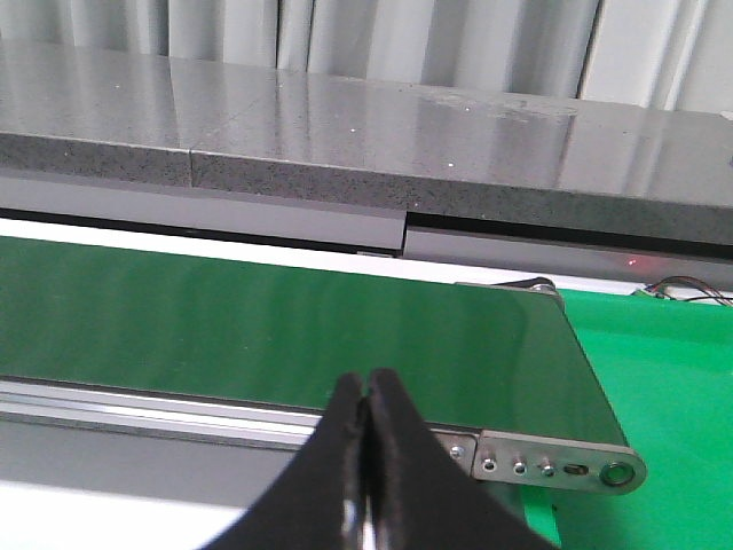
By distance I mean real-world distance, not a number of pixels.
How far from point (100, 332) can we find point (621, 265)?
0.506 m

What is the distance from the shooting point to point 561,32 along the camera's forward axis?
1.047m

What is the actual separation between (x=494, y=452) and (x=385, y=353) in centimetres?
8.3

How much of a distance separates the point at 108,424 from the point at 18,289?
0.423 ft

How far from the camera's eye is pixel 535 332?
363 mm

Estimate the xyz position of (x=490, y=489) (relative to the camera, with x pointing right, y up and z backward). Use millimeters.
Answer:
(67, -119, -296)

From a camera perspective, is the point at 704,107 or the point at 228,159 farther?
the point at 704,107

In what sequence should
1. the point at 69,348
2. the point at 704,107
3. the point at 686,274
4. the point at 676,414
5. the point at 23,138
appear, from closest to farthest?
the point at 69,348
the point at 676,414
the point at 23,138
the point at 686,274
the point at 704,107

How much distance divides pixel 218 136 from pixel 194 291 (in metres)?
0.294

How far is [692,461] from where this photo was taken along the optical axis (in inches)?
14.37

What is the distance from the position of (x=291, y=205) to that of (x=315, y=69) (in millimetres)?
606

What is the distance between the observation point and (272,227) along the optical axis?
1.947 feet

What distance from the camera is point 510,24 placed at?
3.409 ft

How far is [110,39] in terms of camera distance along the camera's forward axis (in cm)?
111.1

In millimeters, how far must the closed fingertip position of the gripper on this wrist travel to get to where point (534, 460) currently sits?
189

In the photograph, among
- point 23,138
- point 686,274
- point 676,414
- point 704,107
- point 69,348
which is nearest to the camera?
point 69,348

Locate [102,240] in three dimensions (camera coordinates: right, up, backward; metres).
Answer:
(-0.261, 0.022, -0.569)

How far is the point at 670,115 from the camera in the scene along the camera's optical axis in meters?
1.006

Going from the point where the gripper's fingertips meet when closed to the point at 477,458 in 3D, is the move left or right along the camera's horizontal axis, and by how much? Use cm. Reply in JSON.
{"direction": "right", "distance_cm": 5.3}

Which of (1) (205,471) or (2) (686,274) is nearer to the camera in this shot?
(1) (205,471)

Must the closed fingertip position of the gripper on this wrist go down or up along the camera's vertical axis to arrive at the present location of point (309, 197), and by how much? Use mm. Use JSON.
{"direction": "up", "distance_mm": 97}

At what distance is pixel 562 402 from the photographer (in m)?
0.303

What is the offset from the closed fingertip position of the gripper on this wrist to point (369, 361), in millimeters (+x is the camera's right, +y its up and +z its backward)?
(1, -25, -204)

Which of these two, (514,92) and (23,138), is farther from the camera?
(514,92)

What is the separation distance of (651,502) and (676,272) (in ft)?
1.102

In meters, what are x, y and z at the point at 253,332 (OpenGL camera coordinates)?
(-0.065, -0.042, -0.336)

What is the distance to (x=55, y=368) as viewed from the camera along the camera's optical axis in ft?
0.959
